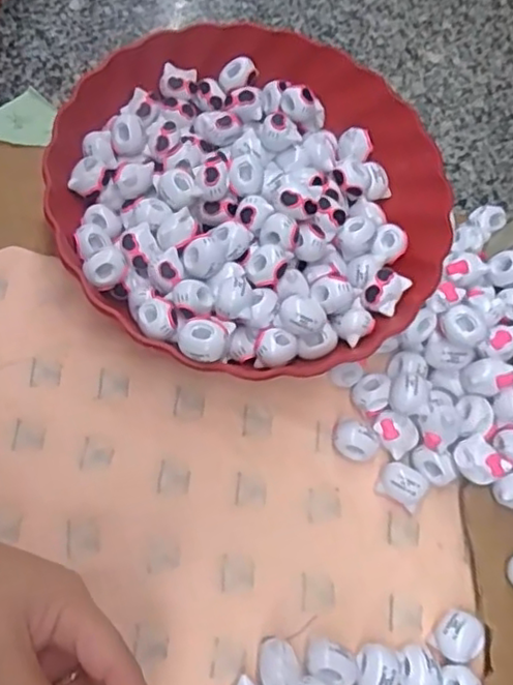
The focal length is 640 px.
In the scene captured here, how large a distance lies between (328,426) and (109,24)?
0.340 m

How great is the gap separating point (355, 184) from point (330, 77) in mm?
87

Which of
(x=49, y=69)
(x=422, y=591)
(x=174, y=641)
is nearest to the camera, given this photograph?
(x=174, y=641)

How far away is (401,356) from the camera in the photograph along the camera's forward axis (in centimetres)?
40.7

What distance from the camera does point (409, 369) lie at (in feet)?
1.300

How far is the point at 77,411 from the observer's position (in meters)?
0.360

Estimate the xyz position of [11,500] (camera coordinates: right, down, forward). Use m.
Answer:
(-0.138, 0.088, 0.338)

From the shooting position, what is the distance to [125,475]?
35.8 cm

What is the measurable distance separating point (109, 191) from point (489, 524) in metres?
0.291

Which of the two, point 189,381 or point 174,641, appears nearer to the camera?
point 174,641

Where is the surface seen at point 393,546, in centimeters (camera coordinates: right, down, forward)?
(7.2, 11.4, 38.4)

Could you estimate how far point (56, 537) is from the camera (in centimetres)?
33.8

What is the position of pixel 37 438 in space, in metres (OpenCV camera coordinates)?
(-0.128, 0.055, 0.351)

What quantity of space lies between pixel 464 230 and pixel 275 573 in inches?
9.75

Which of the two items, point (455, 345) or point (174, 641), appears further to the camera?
point (455, 345)

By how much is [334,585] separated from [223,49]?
1.116 feet

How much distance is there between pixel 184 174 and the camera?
378mm

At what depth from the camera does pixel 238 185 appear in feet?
1.251

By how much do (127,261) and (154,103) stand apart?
4.77 inches

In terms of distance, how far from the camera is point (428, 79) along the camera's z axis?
1.703ft

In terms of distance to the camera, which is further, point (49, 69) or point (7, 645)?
point (49, 69)

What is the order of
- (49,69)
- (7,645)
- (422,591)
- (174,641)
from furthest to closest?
1. (49,69)
2. (422,591)
3. (174,641)
4. (7,645)

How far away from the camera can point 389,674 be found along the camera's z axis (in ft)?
1.119
